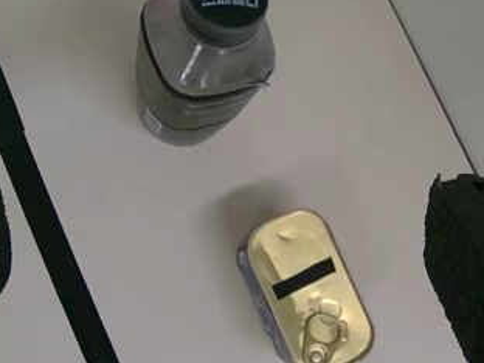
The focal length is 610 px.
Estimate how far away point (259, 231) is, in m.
0.379
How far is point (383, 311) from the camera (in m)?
0.435
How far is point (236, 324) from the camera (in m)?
0.407
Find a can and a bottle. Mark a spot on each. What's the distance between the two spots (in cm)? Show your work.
Can: at (314, 317), depth: about 37.6 cm
Bottle: at (207, 47), depth: about 29.6 cm
Gap in the image plane: about 16.3 cm
Depth gap = 37.6 - 29.6 = 8.0 cm
Distance = sqrt(gap in the image plane^2 + depth gap^2) = sqrt(16.3^2 + 8.0^2) = 18.2 cm
